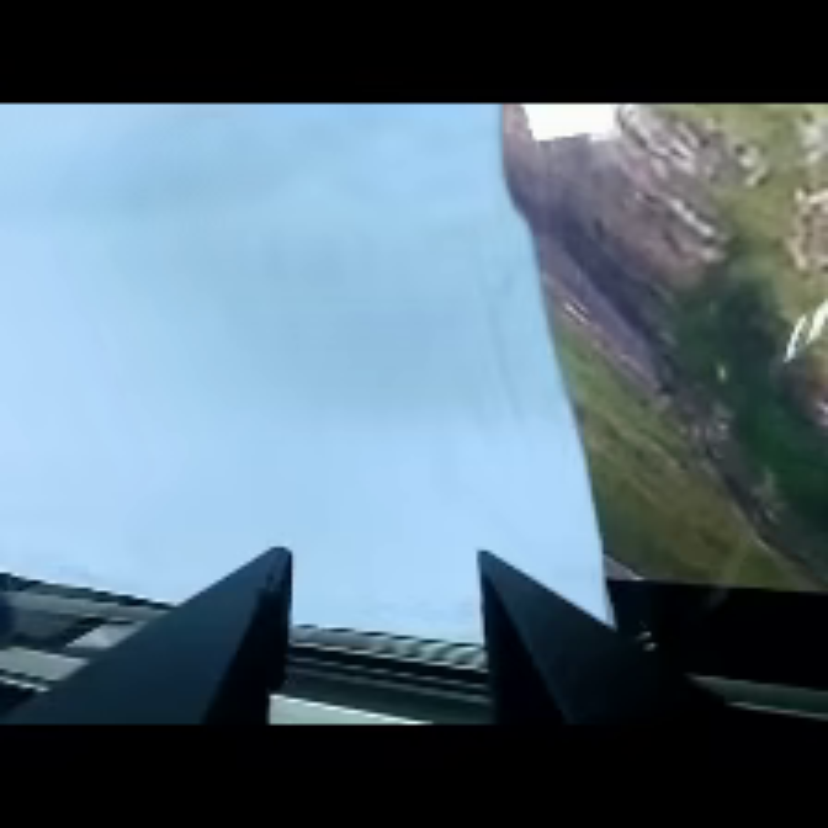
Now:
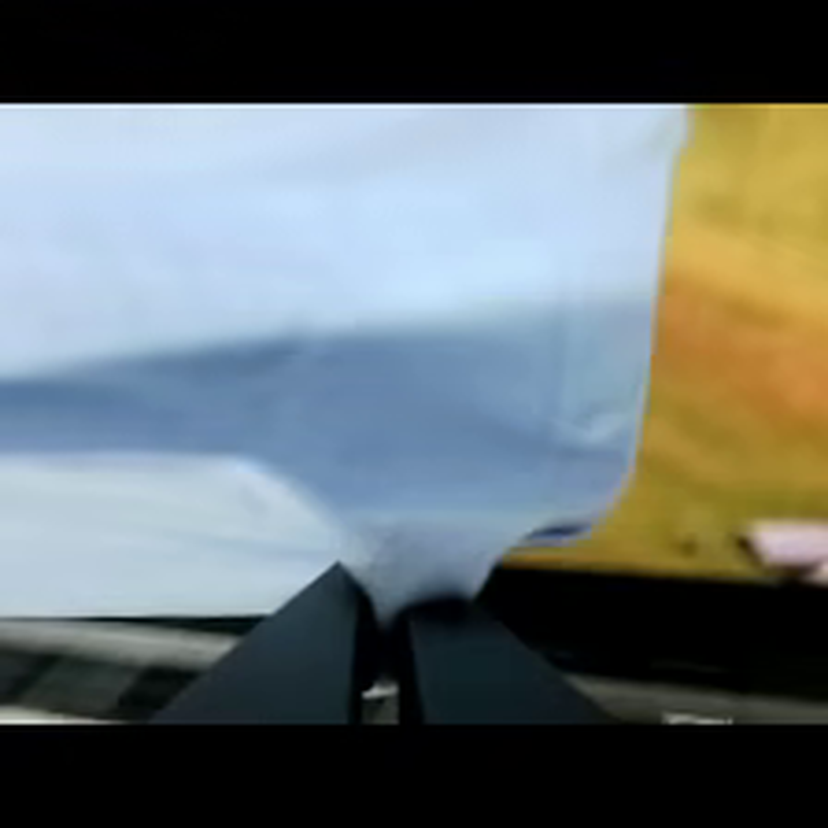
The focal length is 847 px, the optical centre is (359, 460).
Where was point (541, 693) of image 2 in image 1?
on the gripper
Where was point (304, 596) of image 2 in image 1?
on the gripper
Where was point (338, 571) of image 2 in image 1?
on the gripper
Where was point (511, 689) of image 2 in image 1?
on the gripper
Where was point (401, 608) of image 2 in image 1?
on the gripper
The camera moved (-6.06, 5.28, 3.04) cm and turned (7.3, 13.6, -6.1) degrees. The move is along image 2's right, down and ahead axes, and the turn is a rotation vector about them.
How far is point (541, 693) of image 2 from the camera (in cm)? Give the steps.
In image 1: it moves with the camera, so can't triangulate
Depth by eye ≈ 10.4 cm
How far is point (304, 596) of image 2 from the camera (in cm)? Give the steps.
In image 1: it moves with the camera, so can't triangulate
Depth by eye ≈ 13.7 cm
